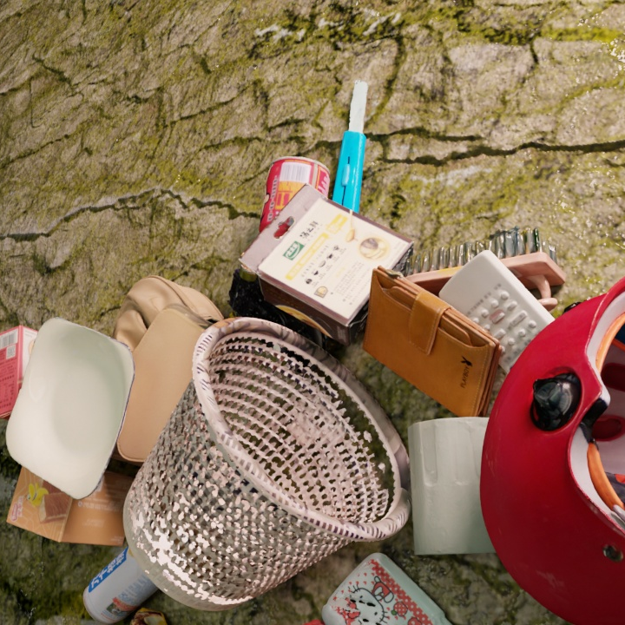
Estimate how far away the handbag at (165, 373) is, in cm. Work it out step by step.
Endpoints: (201, 294), (115, 455)
Physical size ≈ 19.9 cm
Size in the image = sqrt((201 - 115)^2 + (455 - 294)^2) = 183 px
Focal length ≈ 800 px
Distance = focal length * physical size / size in the image = 800 * 19.9 / 183 = 87.0 cm
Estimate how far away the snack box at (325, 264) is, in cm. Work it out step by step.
Endpoints: (243, 253), (362, 321)
Physical size ≈ 13.1 cm
Size in the image = sqrt((362 - 243)^2 + (321 - 253)^2) = 137 px
Distance = focal length * physical size / size in the image = 800 * 13.1 / 137 = 76.5 cm
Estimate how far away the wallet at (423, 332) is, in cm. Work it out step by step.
Endpoints: (368, 301), (492, 388)
Physical size ≈ 13.0 cm
Size in the image = sqrt((492 - 368)^2 + (388 - 301)^2) = 151 px
Distance = focal length * physical size / size in the image = 800 * 13.0 / 151 = 68.9 cm
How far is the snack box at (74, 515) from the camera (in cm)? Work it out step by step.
Endpoints: (11, 500), (123, 507)
Physical size ≈ 12.3 cm
Size in the image = sqrt((123 - 11)^2 + (507 - 500)^2) = 112 px
Distance = focal length * physical size / size in the image = 800 * 12.3 / 112 = 87.9 cm
